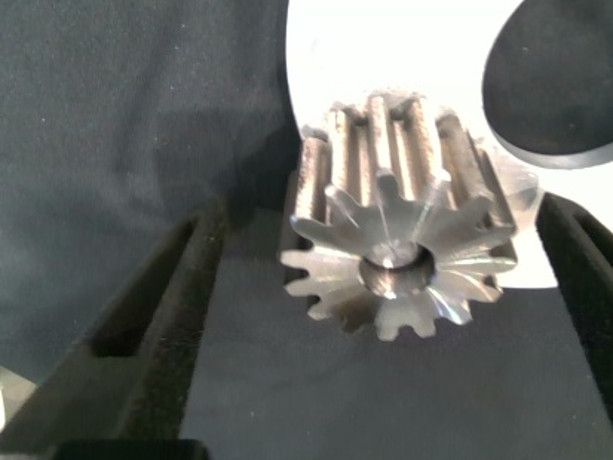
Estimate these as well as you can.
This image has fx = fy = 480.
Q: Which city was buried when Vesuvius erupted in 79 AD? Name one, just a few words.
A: Pompeii
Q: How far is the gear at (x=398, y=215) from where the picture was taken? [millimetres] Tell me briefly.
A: Somewhere near 93 mm.
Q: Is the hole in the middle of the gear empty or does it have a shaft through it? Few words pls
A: empty, no shaft
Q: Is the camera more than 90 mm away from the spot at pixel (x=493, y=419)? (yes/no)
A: Yes
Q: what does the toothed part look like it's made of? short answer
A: bare metal, probably steel
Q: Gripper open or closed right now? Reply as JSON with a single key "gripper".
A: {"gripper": "open"}
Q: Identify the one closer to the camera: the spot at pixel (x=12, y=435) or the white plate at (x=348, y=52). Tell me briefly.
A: the spot at pixel (x=12, y=435)
